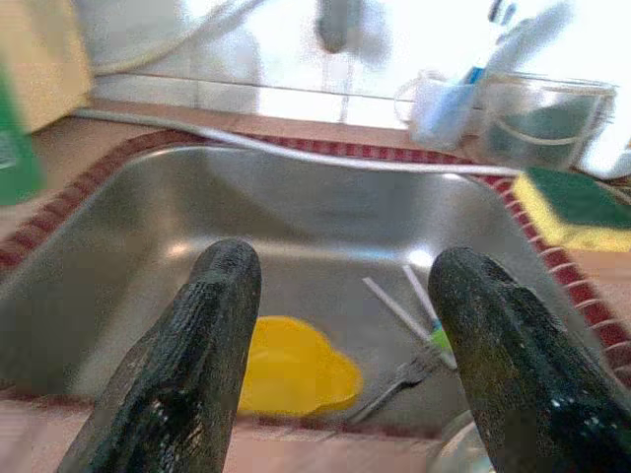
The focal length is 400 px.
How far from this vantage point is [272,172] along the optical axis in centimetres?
46.2

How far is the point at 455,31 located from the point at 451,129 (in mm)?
112

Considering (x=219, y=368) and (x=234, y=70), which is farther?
(x=234, y=70)

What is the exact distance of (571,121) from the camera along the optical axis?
396mm

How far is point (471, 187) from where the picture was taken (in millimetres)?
440

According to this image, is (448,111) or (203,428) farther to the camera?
(448,111)

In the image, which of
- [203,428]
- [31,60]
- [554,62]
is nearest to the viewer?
[203,428]

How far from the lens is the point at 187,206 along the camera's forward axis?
0.471m

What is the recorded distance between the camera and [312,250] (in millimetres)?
517

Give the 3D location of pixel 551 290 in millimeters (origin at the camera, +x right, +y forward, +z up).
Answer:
(183, 312, -43)

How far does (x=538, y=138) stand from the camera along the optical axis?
40.0 cm

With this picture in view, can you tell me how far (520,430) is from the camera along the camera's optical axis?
66 mm

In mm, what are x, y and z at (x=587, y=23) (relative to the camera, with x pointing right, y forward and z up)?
(301, 445, 239)

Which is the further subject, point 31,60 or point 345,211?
point 345,211

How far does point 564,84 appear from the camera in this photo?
1.381 ft

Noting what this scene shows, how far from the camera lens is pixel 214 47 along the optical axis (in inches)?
18.45

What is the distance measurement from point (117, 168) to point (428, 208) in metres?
0.340

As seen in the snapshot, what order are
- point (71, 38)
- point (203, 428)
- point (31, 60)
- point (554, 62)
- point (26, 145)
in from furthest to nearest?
point (554, 62), point (71, 38), point (31, 60), point (26, 145), point (203, 428)

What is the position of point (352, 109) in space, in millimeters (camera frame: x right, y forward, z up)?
(42, 506, 160)

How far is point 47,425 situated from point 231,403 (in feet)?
0.518

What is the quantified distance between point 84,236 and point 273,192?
0.209 metres

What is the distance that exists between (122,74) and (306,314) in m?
0.368

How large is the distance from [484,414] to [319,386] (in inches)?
10.58
